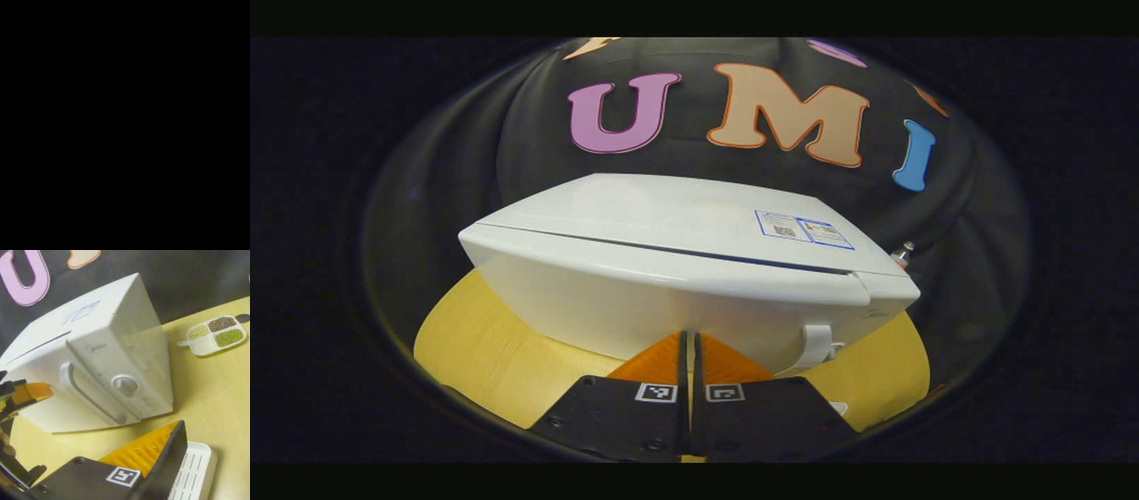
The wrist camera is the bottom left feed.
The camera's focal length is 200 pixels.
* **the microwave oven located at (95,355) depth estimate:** 0.30 metres.
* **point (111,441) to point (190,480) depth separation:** 0.17 metres.
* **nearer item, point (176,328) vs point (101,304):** Point (101,304).
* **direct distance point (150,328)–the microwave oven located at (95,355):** 0.19 metres.
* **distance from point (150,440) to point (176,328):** 0.56 metres.
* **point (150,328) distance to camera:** 0.44 metres.
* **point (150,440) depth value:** 0.13 metres.
